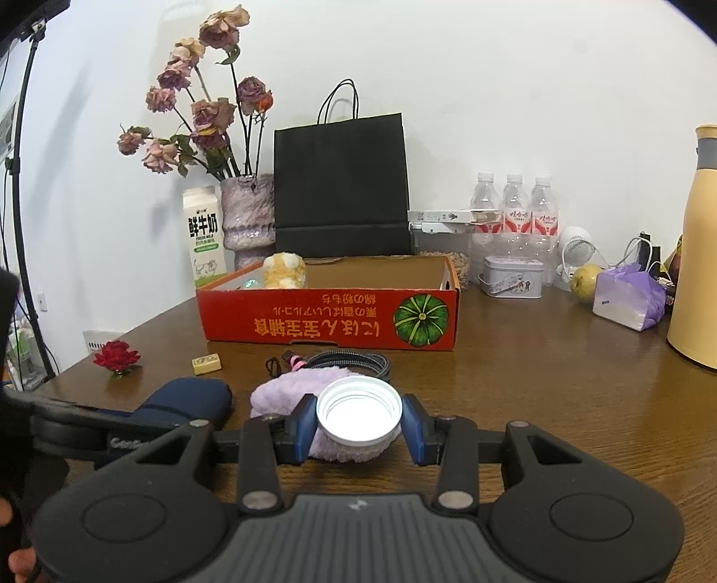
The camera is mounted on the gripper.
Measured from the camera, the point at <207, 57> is 0.580 meters away.
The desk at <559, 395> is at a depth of 0.255 meters.
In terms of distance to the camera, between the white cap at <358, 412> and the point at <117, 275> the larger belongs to the point at <117, 275>.
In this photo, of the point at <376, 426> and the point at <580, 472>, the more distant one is the point at <376, 426>.
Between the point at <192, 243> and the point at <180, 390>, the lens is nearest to the point at <180, 390>.
